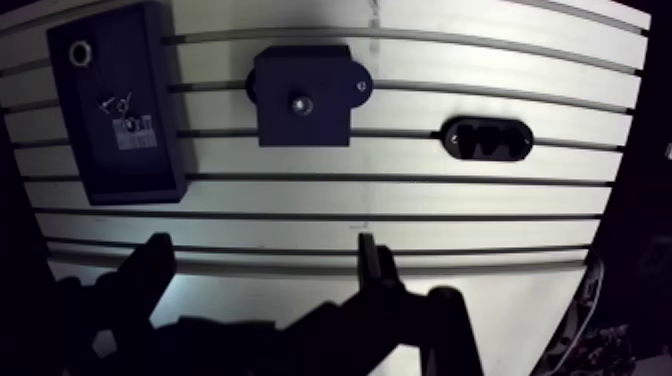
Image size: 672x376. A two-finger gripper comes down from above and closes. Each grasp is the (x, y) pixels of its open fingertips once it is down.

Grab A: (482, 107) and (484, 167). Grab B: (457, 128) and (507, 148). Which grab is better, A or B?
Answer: A

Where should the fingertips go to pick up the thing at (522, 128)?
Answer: [[488, 169], [490, 106]]

